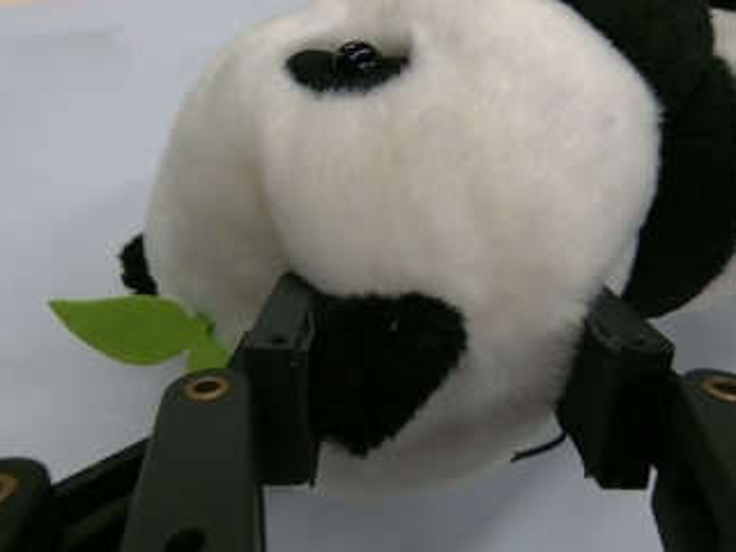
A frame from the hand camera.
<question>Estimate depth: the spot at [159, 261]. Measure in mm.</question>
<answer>128</answer>
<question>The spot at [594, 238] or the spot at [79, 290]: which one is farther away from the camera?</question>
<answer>spot at [79, 290]</answer>
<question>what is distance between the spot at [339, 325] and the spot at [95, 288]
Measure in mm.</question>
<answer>127</answer>
